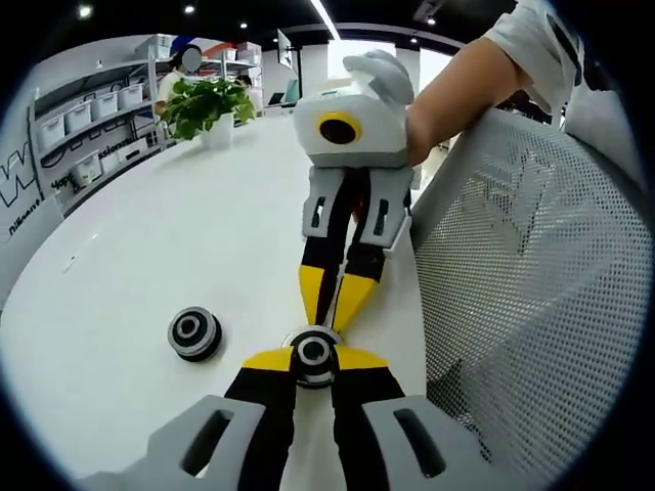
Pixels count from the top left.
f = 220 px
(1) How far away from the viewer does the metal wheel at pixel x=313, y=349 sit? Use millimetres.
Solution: About 126 mm
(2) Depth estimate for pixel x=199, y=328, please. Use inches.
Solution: About 5.0 in
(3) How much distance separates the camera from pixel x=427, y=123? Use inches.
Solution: About 7.2 in
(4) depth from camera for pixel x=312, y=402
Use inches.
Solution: About 4.4 in
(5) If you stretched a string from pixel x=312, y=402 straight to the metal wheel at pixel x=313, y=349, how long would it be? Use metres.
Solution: About 0.037 m
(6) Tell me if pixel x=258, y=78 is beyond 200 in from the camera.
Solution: No
